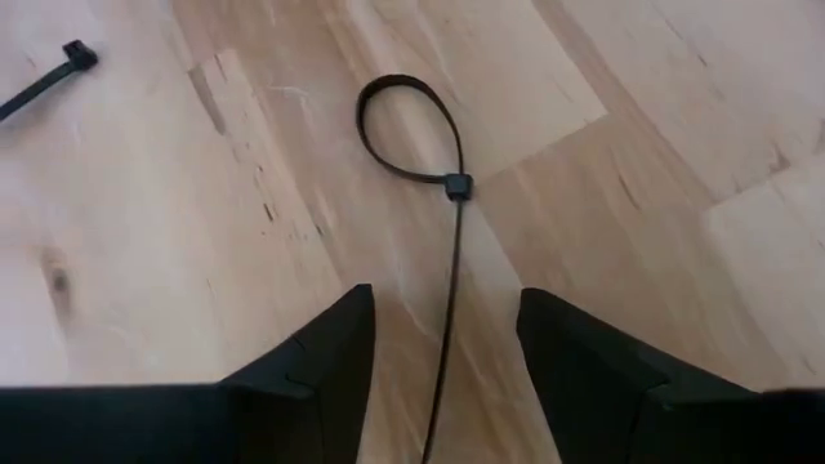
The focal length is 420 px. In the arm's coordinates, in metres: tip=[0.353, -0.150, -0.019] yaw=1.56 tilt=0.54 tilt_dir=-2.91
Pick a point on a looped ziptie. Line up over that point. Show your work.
Looped ziptie: pixel (450, 187)
Going straight down, the gripper lands at: (454, 308)
Error right in the picture ≈ 0.001 m
Error up in the picture ≈ 0.028 m
Picture right, in the arm's axes = (cos(yaw), sin(yaw)) = (cos(1.56), sin(1.56)) = (0.011, 1.000)
Picture up, in the arm's axes = (-sin(yaw), cos(yaw)) = (-1.000, 0.011)
Move = error right · picture right + error up · picture up = 0.001 · (0.011, 1.000) + 0.028 · (-1.000, 0.011) = (-0.028, 0.001) m
New position = tip + move = (0.353, -0.150) + (-0.028, 0.001) = (0.325, -0.149) m
Distance to move = √((-0.028)² + 0.001²) = 0.028 m
Already lined up (within 0.02 m)? 0.028 ≥ 0.02, so no
